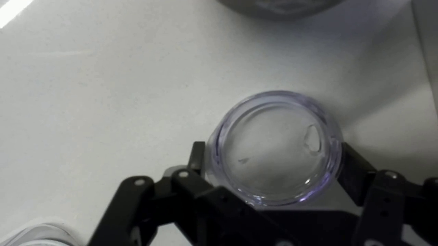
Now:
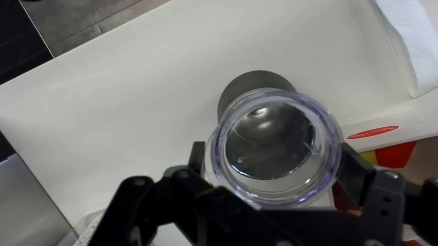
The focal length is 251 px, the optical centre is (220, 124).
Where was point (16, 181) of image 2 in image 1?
out of view
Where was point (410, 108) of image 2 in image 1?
out of view
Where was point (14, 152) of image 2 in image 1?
out of view
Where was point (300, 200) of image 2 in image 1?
moved
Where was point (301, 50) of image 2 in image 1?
out of view
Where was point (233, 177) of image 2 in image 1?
moved
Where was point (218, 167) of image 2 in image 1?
moved
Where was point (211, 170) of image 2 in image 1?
moved
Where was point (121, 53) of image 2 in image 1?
out of view
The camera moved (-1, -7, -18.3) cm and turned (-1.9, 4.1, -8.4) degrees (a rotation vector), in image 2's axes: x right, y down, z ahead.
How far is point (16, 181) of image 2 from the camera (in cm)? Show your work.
Same point in image 1: out of view, so can't triangulate
Estimated depth ≈ 34.6 cm
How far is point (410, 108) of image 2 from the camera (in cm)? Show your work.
Same point in image 1: out of view, so can't triangulate
Estimated depth ≈ 30.0 cm
